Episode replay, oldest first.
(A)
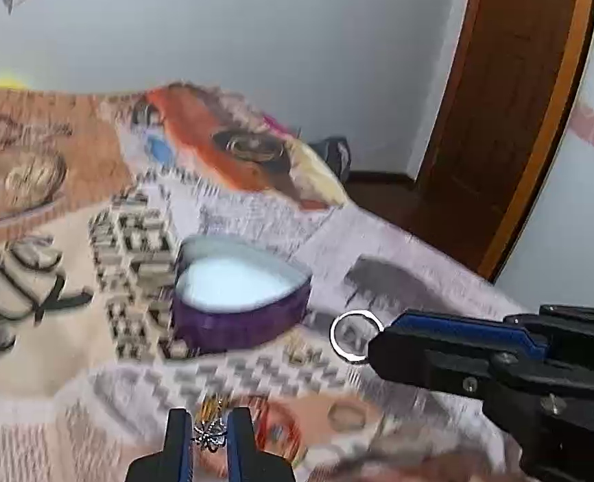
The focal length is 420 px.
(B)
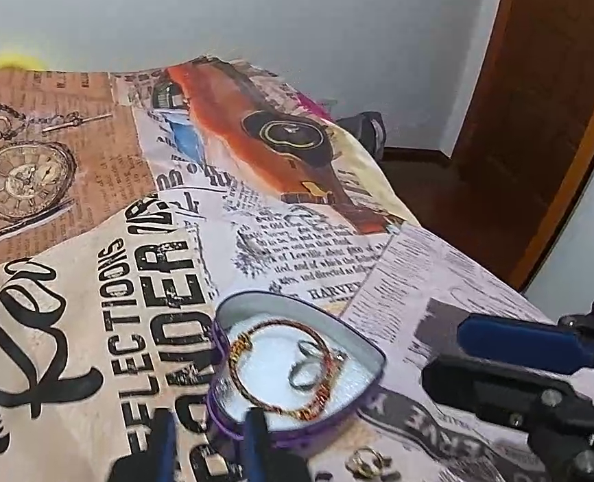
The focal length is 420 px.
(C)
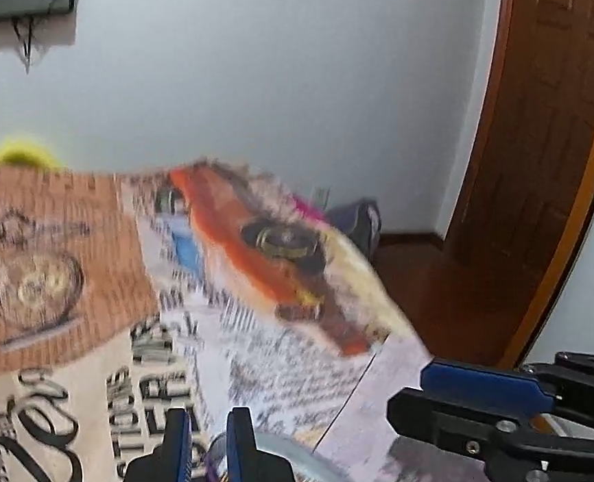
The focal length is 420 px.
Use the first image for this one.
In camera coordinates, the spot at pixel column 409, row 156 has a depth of 2393 millimetres.
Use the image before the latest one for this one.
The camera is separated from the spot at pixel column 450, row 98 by 2067 millimetres.
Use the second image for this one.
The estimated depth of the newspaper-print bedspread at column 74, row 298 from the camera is 259 millimetres.
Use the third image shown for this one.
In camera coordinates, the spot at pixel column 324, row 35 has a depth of 1516 millimetres.
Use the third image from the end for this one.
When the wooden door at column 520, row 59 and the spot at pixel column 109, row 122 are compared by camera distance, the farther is the wooden door at column 520, row 59.
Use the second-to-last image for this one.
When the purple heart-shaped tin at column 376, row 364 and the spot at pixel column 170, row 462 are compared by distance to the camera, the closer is the spot at pixel column 170, row 462.
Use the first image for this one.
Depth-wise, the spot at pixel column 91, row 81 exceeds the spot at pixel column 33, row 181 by 777 millimetres.
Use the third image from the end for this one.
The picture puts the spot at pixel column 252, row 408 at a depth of 215 millimetres.
